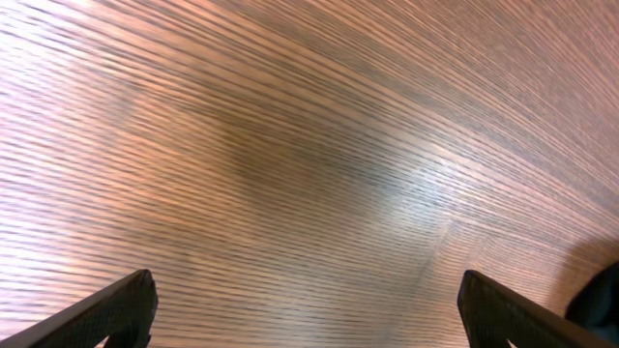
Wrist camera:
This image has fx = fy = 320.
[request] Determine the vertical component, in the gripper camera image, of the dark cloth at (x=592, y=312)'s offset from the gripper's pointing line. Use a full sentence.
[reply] Looking through the wrist camera, the vertical separation between the gripper's forward line and the dark cloth is 15.8 centimetres down.
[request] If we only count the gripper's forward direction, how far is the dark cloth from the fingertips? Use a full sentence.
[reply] The axial distance from the jaws to the dark cloth is 12.3 centimetres.
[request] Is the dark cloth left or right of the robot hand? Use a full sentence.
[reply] To center on the dark cloth, the arm must translate right.
